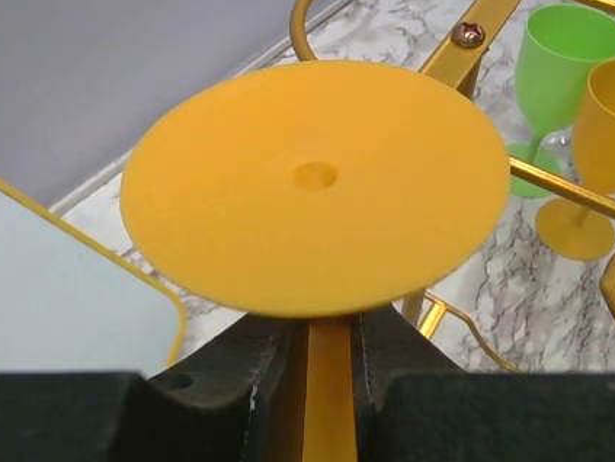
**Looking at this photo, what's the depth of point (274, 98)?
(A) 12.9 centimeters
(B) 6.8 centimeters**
A

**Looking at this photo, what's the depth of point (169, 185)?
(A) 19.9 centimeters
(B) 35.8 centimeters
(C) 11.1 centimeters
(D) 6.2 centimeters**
C

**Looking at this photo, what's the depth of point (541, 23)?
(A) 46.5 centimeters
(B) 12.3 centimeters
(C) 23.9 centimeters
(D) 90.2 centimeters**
A

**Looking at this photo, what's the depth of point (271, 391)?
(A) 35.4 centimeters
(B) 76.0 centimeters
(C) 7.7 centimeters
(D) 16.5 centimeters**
C

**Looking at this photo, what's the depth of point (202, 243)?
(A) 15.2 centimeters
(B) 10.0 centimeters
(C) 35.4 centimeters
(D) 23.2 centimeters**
B

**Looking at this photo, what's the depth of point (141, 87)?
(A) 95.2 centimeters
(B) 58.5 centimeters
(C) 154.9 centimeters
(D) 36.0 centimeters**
B

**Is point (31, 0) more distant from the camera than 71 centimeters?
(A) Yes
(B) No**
B

